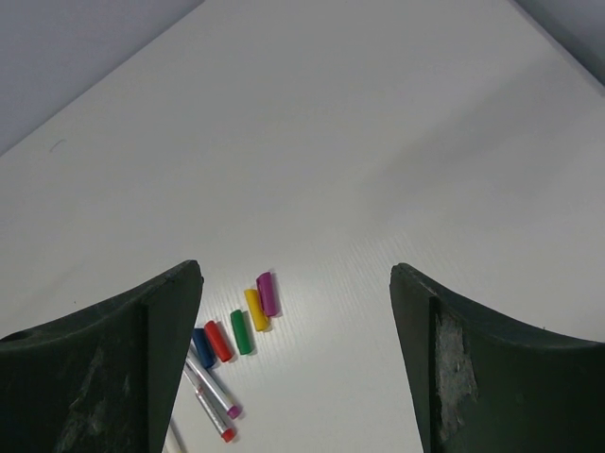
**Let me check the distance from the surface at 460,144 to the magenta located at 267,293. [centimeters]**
approx 22.5cm

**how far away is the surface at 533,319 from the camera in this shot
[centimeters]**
The depth is 27.5cm.

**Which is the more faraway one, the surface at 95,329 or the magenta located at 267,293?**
The magenta located at 267,293 lies farther out.

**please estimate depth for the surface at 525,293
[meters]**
0.281m or so.

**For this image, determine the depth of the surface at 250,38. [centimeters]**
48.0cm.

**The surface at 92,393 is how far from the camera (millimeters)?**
About 72mm from the camera.

